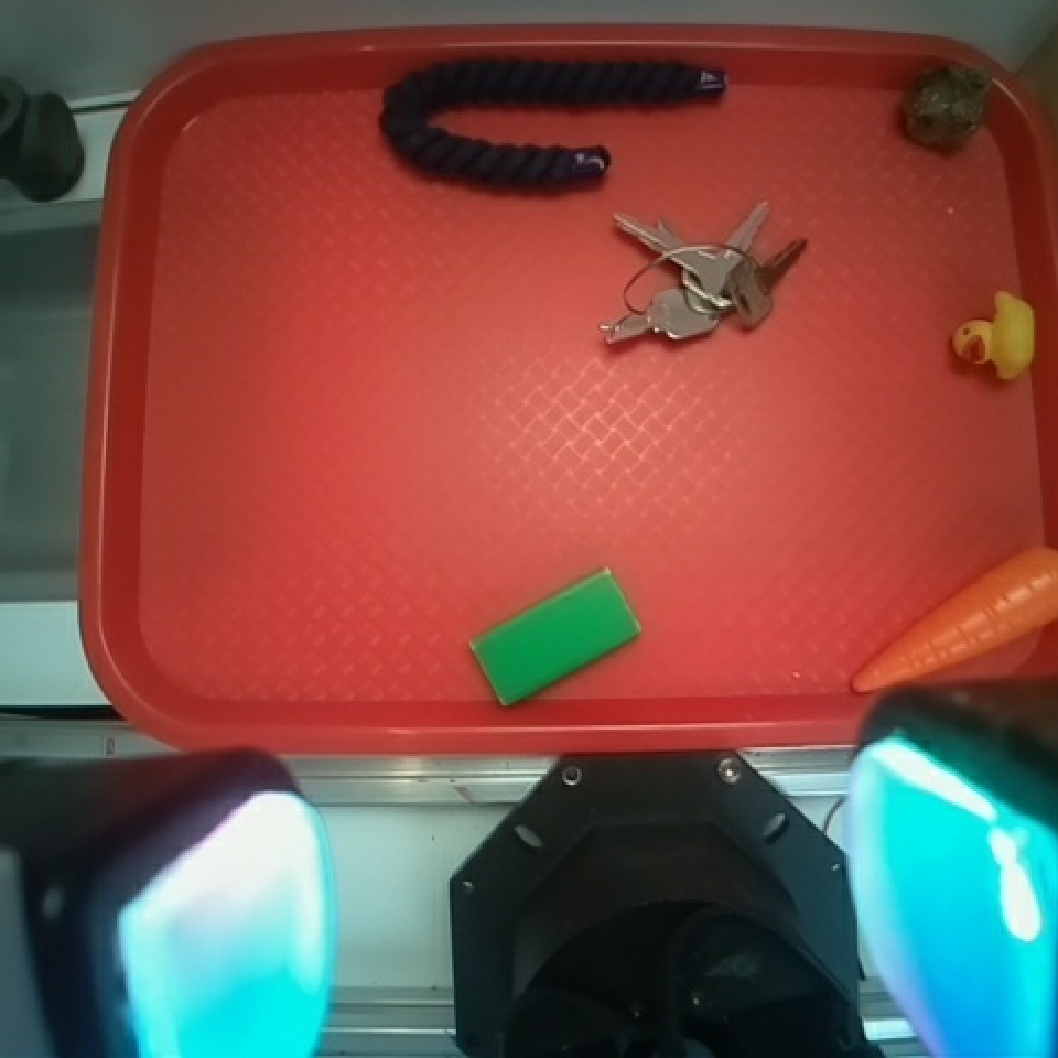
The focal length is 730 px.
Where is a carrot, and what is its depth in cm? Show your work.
Location: (999, 607)
Opposite edges: (983, 576), (1020, 639)
Span in pixels = sqrt((1020 - 983)^2 + (639 - 576)^2) = 73 px
Actual span: about 2.8 cm
Depth = focal length * actual span / span in pixels = 730 * 2.8 / 73 = 28.0 cm
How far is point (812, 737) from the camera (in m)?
0.279
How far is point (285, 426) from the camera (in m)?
0.301
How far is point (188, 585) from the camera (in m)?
0.295
